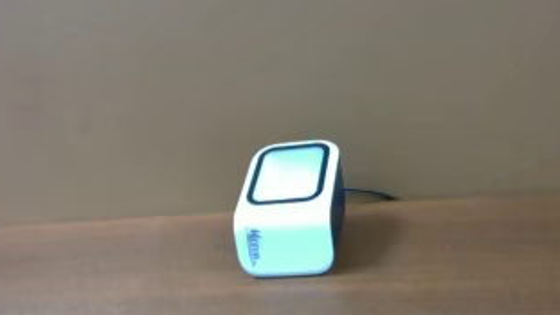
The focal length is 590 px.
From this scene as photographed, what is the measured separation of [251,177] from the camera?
57.3cm

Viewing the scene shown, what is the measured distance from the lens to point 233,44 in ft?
2.066

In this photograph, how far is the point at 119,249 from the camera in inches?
26.13

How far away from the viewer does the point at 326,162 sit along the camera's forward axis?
0.557 m

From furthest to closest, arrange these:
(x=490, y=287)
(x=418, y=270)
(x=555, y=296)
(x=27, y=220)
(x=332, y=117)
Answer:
1. (x=27, y=220)
2. (x=332, y=117)
3. (x=418, y=270)
4. (x=490, y=287)
5. (x=555, y=296)

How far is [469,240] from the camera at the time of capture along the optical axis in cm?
52.2

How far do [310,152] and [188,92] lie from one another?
0.170m

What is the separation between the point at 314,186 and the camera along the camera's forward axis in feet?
1.757

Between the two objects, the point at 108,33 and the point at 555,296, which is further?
the point at 108,33

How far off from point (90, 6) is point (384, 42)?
0.313 metres

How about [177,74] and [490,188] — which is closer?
[490,188]

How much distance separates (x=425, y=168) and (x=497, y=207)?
0.287 ft

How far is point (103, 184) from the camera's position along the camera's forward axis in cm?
74.4

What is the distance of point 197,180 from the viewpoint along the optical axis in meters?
0.703

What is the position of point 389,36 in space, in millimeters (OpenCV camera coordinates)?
(109, -117, 580)

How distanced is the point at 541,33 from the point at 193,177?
40.8 cm

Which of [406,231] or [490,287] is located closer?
[490,287]

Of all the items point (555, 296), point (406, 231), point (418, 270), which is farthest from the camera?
point (406, 231)

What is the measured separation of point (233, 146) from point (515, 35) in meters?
0.320

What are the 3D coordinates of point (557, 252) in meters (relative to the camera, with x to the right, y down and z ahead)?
(0.237, 0.080, 0.471)

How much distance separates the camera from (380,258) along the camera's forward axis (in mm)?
527

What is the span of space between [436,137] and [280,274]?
220 mm

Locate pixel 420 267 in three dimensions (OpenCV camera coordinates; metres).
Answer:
(0.123, 0.096, 0.495)
